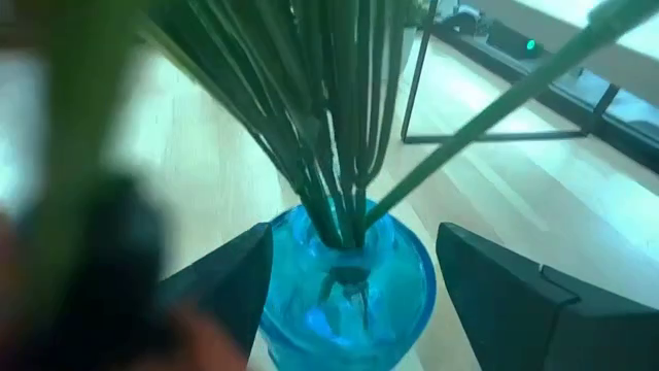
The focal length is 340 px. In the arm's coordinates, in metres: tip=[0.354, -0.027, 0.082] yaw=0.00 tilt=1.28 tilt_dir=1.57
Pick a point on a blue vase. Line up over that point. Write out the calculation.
Blue vase: pixel (351, 300)
Where the gripper would land: (360, 252)
Error right in the image ≈ -0.004 m
Error up in the image ≈ -0.012 m
Image right, in the arm's axes = (cos(yaw), sin(yaw)) = (cos(0.00), sin(0.00)) = (1.000, 0.000)
Image up, in the arm's axes = (-sin(yaw), cos(yaw)) = (0.000, 1.000)
Move = error right · image right + error up · image up = -0.004 · (1.000, 0.000) + (-0.012) · (0.000, 1.000) = (-0.004, -0.012) m
Goal = tip + move = (0.354, -0.027) + (-0.004, -0.012) = (0.350, -0.039) m
Length of the move = √((-0.004)² + (-0.012)²) = 0.013 m
Lined up already (within 0.02 m)? 0.013 < 0.02, so yes
